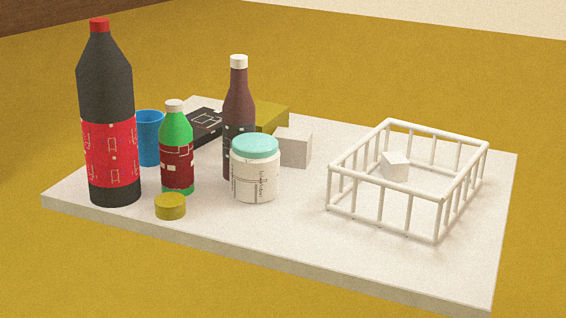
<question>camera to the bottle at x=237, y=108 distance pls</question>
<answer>1.12 m</answer>
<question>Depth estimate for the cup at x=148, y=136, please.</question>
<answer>1.19 m</answer>
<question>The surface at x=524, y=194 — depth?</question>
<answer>2.77 m</answer>
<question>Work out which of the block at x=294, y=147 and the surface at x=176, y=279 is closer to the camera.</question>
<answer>the block at x=294, y=147</answer>
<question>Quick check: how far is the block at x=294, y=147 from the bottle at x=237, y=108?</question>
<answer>0.16 m</answer>
